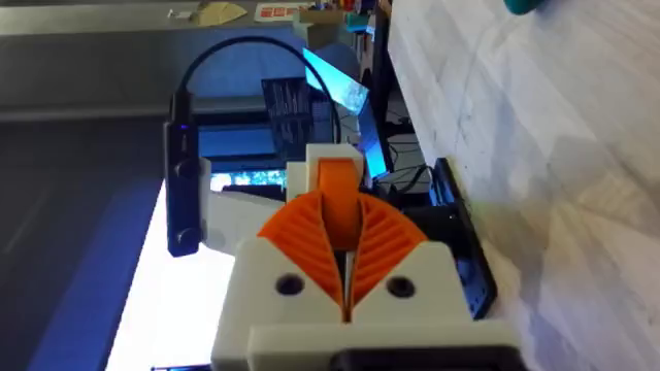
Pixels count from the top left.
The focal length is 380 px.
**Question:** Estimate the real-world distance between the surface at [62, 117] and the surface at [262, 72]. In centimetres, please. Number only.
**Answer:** 214.6

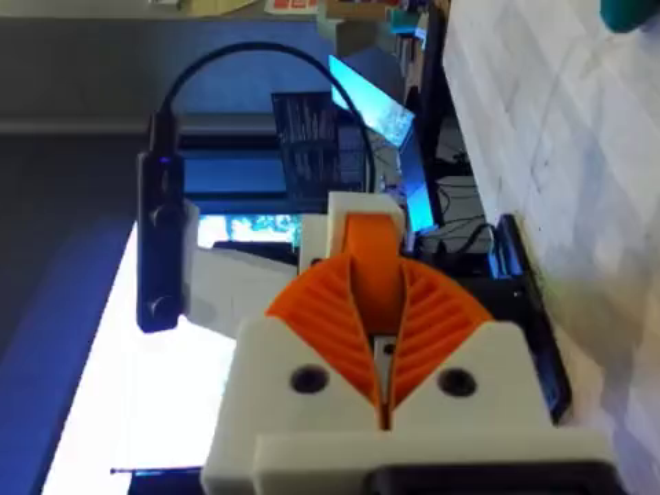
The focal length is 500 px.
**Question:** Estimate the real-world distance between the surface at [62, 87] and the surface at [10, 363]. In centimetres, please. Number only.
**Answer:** 214.9

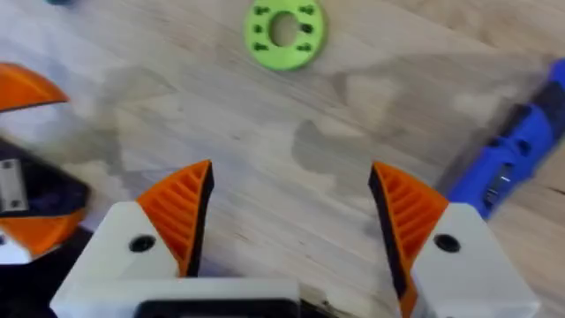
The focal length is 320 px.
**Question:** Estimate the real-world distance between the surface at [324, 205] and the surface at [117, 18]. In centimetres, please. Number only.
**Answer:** 35.7

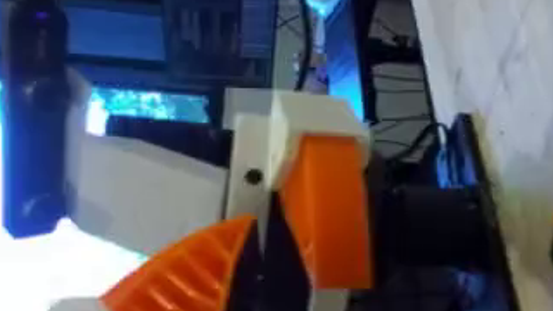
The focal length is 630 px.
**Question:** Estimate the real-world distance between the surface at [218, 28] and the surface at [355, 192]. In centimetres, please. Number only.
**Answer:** 218.5

